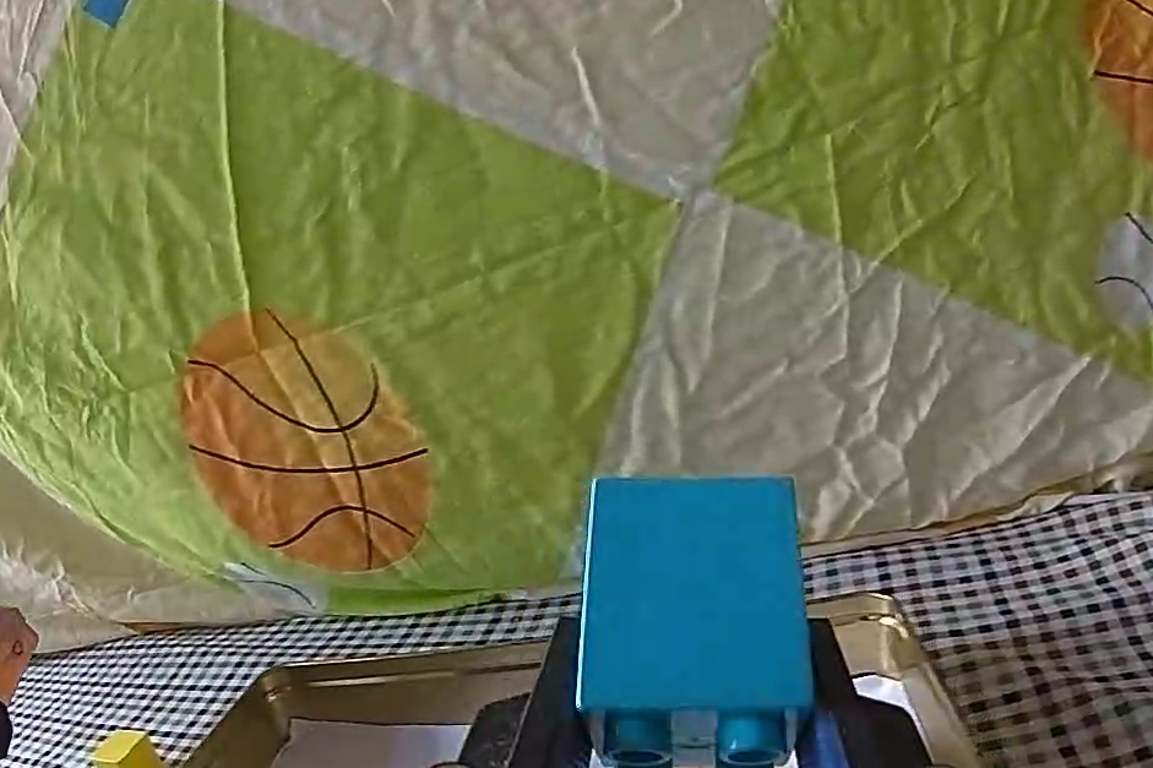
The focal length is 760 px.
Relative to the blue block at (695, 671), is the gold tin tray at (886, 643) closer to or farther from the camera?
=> farther
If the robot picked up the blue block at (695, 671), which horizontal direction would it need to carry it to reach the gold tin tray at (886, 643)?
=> right
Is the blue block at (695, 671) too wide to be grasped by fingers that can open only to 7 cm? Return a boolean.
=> false
